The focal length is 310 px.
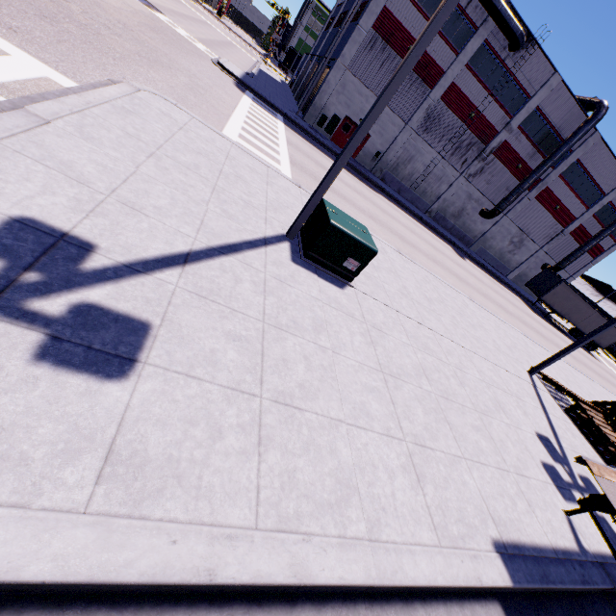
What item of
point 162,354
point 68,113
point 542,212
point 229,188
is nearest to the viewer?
point 162,354

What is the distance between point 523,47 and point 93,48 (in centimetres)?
3175

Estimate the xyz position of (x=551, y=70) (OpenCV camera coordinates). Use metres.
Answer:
(20.79, -20.22, 26.25)

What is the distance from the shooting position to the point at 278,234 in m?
6.87

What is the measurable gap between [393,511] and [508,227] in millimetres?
40926

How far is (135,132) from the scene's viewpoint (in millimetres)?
6184

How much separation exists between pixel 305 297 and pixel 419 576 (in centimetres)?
400

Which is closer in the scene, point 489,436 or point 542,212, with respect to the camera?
point 489,436

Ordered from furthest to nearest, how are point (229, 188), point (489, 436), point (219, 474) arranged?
point (229, 188), point (489, 436), point (219, 474)

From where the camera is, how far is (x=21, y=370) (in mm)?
2332

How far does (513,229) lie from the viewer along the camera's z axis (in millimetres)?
35969

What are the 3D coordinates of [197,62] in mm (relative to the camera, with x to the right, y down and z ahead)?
(-6228, -13898, 17406)

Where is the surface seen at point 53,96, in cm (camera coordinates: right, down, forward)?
(-469, -389, 568)

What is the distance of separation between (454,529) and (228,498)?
305 cm

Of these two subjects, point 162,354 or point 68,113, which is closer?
point 162,354

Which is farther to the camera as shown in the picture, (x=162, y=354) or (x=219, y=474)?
(x=162, y=354)

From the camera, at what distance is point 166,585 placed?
2.02 metres

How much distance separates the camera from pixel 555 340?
1042 inches

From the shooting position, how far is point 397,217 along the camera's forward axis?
21.7 metres

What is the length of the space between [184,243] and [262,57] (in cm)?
8425

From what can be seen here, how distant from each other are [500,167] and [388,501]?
37.2m

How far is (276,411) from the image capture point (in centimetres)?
347

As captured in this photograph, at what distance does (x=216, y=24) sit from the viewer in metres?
53.0
